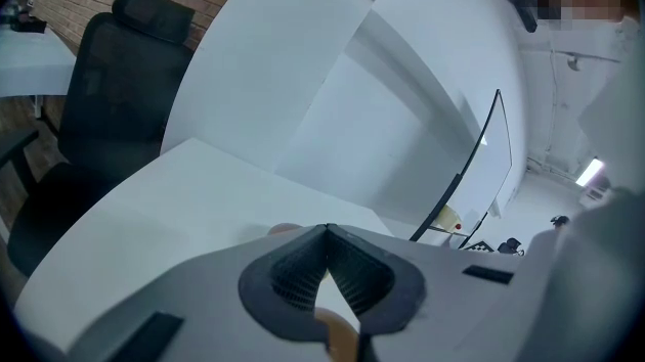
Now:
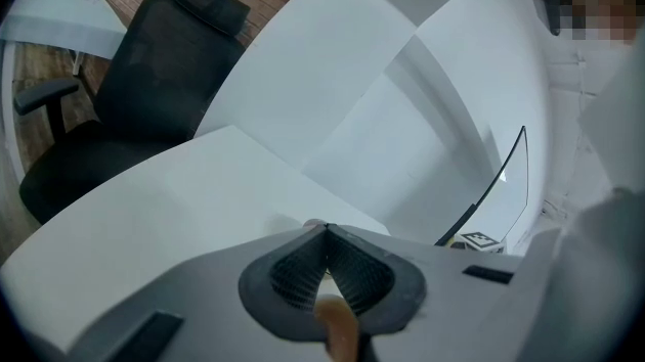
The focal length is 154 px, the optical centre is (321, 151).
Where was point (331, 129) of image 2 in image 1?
[296, 122]
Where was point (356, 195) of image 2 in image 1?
[339, 183]
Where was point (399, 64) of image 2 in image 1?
[359, 42]
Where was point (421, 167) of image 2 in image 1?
[399, 144]
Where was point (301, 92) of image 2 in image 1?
[257, 89]
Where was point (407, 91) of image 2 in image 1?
[373, 70]
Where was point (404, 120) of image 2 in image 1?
[374, 99]
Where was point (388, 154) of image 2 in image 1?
[363, 137]
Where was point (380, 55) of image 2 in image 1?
[336, 36]
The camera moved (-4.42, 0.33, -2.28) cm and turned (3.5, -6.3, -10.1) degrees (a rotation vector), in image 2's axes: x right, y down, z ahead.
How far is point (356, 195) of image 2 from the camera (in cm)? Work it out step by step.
In image 1: (339, 183)
Lens distortion: small
Without the rotation = (339, 183) rotated by (-3.5, 6.3, 10.1) degrees = (350, 198)
Parallax in x = 350 - 356 = -6 px, too small to triangulate
Estimated depth ≈ 81.9 cm
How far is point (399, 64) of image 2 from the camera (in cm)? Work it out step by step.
In image 1: (359, 42)
Lens distortion: too large to triangulate
Estimated depth ≈ 62.9 cm
